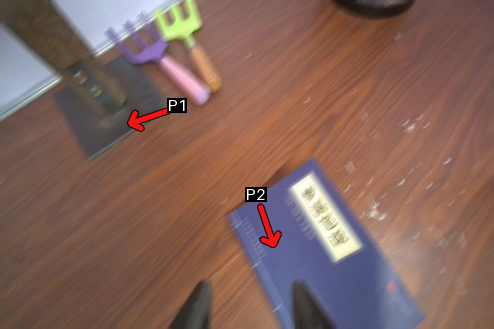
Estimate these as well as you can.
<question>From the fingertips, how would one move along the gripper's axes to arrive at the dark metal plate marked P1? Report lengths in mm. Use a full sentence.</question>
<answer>The gripper-frame move from the fingertips to the dark metal plate marked P1 is 191 mm left, 22 mm up and 233 mm forward.</answer>
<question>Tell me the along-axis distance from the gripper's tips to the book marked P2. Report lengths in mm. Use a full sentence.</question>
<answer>Along the gripper's pointing direction, the book marked P2 lies ahead of the fingertips by 106 mm.</answer>
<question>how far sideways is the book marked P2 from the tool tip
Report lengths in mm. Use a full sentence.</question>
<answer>Measured left/right from the fingertips, the book marked P2 sits 27 mm right.</answer>
